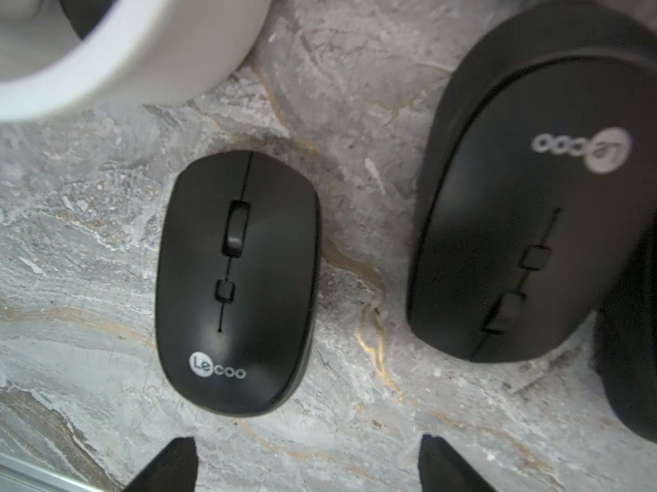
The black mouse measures 2.1 inches across.
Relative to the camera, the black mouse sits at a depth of 4.0 inches.
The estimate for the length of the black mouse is 3.5 inches.
